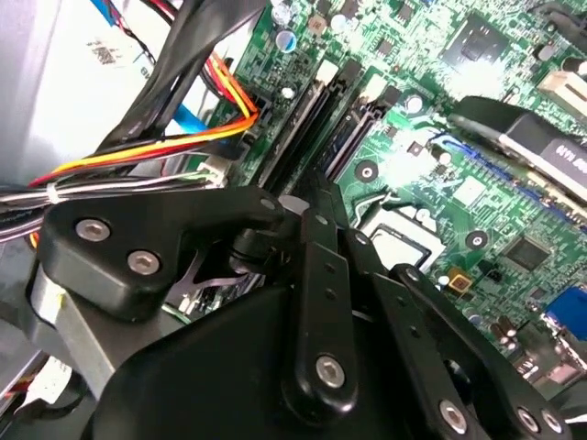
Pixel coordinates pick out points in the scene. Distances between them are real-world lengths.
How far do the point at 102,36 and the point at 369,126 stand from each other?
11.3 centimetres

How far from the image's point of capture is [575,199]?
0.374 ft

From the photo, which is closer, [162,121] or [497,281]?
[162,121]

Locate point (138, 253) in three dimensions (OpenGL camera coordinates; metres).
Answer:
(-0.032, -0.008, -0.075)

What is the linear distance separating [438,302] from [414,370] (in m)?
0.045

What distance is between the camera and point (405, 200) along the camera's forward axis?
0.192 meters

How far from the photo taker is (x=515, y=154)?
4.49 inches

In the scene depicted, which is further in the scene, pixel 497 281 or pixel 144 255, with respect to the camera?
pixel 497 281

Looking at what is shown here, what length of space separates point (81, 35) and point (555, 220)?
26.3cm

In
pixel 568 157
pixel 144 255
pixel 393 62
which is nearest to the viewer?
pixel 144 255

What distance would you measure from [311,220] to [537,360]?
18.7 centimetres

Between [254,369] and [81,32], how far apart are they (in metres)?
0.189

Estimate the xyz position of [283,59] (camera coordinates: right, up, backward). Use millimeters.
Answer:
(-4, 71, -163)

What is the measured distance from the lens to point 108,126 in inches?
7.67

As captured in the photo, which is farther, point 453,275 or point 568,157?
point 453,275

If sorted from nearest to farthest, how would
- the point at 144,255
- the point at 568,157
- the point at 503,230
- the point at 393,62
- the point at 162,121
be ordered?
the point at 144,255, the point at 568,157, the point at 162,121, the point at 393,62, the point at 503,230

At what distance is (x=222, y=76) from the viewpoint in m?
0.130

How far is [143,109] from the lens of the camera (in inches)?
4.74

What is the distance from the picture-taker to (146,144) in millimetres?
131

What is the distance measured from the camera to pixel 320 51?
162mm

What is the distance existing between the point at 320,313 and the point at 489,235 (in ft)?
0.526

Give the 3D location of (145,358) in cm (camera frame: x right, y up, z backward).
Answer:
(-2.4, -2.3, -5.9)

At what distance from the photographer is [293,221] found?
0.126m
